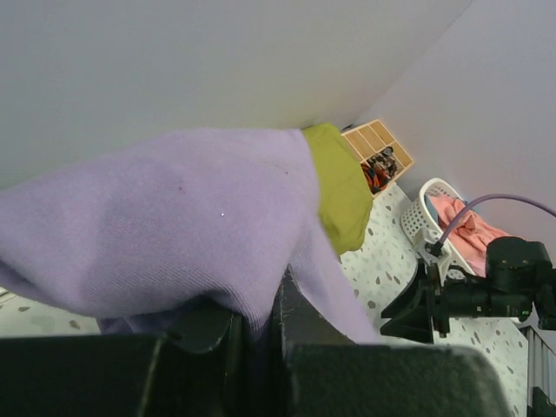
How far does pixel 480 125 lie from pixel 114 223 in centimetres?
92.2

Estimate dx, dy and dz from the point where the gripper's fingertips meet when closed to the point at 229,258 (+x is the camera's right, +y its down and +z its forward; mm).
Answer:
(-7, -11, -55)

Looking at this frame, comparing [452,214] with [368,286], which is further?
[452,214]

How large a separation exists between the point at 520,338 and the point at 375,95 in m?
0.728

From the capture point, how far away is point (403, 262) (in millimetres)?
740

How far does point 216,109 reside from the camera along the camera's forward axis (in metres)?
0.359

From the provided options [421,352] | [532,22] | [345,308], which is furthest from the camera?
[532,22]

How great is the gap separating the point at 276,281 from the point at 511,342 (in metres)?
0.967

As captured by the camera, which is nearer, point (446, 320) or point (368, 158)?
point (446, 320)

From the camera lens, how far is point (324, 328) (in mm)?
78

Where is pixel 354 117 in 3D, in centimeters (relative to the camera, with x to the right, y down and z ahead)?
(18.8, -25.0, 90.2)

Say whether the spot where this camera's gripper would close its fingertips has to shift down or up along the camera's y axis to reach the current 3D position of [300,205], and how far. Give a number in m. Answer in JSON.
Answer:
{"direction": "up", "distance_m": 0.027}

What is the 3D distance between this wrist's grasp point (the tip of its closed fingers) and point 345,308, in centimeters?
4.6

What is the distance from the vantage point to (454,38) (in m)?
0.784

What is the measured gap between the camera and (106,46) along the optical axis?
0.671 ft

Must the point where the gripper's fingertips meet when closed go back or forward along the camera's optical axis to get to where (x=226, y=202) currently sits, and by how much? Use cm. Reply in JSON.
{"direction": "back", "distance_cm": 4.4}

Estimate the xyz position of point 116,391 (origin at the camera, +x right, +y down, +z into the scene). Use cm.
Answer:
(-1.5, 1.6, 3.0)

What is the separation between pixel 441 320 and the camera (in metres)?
0.494

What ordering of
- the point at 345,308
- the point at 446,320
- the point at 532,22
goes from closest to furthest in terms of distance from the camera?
the point at 345,308, the point at 446,320, the point at 532,22

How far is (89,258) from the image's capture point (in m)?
0.088

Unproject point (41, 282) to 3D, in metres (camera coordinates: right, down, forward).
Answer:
(-0.062, 0.018, 0.086)

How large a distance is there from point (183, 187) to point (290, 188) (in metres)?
0.044

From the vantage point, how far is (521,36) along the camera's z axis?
2.353 ft

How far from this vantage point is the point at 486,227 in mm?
823

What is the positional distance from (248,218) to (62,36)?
0.535ft

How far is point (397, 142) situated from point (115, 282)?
94.6 centimetres

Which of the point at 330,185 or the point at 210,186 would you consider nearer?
the point at 210,186
